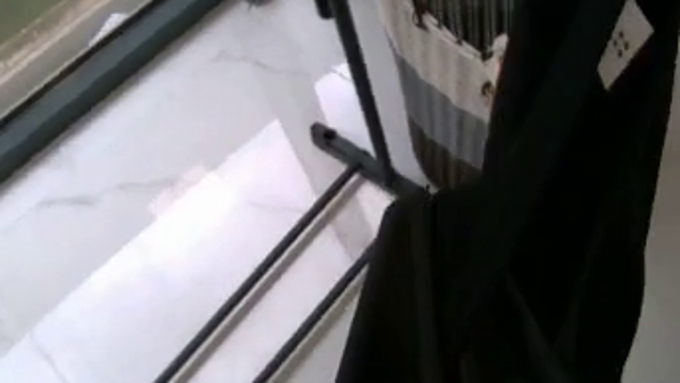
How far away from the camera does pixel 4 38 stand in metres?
1.377

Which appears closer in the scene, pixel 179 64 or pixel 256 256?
pixel 256 256

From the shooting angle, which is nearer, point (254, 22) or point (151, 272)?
point (151, 272)

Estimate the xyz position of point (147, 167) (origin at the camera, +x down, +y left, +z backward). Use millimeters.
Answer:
(-48, 400, -1374)

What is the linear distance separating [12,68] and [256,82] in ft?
1.677

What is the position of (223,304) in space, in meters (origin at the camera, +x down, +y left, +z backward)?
(0.204, 0.210, -1.164)

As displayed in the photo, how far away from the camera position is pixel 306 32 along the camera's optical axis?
1490mm

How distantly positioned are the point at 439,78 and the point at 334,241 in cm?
41.7

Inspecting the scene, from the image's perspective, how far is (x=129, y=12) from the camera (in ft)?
5.045

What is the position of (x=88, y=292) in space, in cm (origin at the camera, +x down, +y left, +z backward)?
(19.3, 47.7, -123.9)

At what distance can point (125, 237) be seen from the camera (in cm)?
128.8

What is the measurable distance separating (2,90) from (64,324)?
1.805ft

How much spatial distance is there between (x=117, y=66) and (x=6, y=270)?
1.639 feet

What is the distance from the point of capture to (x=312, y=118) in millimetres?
1357

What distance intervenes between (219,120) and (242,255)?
0.336 meters

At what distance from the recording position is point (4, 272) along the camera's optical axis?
1.303 meters

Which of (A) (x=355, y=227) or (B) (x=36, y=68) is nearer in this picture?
(A) (x=355, y=227)

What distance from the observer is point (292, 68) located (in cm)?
144.2

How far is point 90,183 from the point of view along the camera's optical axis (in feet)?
4.532

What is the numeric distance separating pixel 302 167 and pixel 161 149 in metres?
0.317

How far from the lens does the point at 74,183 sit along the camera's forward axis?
1390 mm
